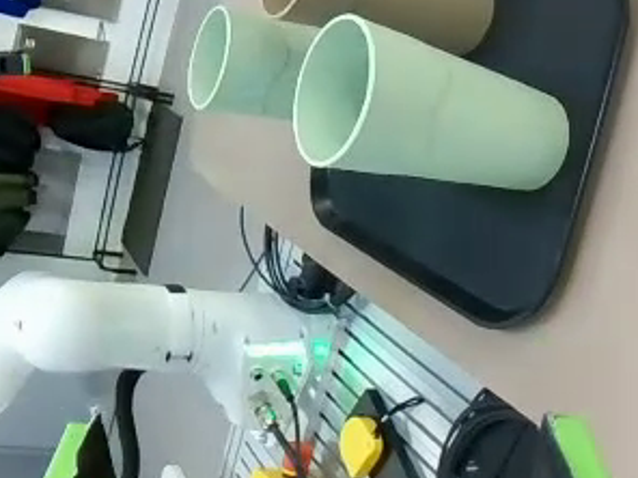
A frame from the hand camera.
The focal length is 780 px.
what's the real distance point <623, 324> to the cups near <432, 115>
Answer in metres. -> roughly 0.162 metres
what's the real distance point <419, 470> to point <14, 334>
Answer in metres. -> roughly 0.467 metres
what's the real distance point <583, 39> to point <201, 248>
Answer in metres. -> roughly 3.070 metres
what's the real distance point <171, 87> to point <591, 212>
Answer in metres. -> roughly 3.933 metres
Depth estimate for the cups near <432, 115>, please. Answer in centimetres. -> 41.4 centimetres or so.
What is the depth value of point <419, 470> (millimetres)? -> Somewhere near 806 millimetres.
